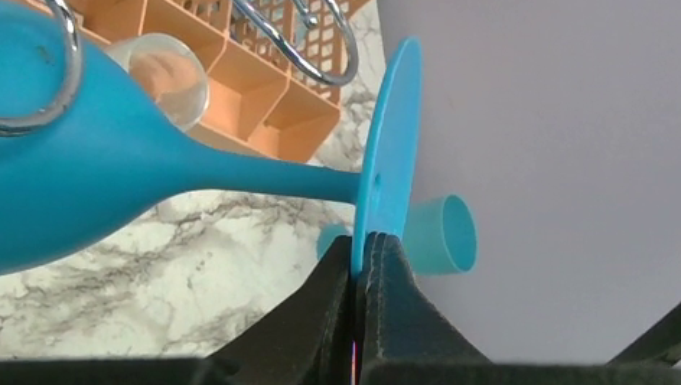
From the camera's viewpoint, the farther of pixel [169, 227] and pixel [318, 91] is pixel [318, 91].
The estimated depth of pixel [648, 101] from the camera is 76 centimetres.
The depth of pixel [339, 274] is 11 centimetres.
Relative to the camera, pixel [523, 346] sits at a depth of 85 centimetres.
Seen from the camera, pixel [437, 85] lies at a depth of 94 centimetres.
The z-distance from the camera to pixel [631, 338] is 76 centimetres.
The real-world distance between pixel [523, 346] and pixel [631, 338] is approximately 15 centimetres.
A string stretched from pixel [318, 91] to pixel [169, 227] would measure 22 centimetres.
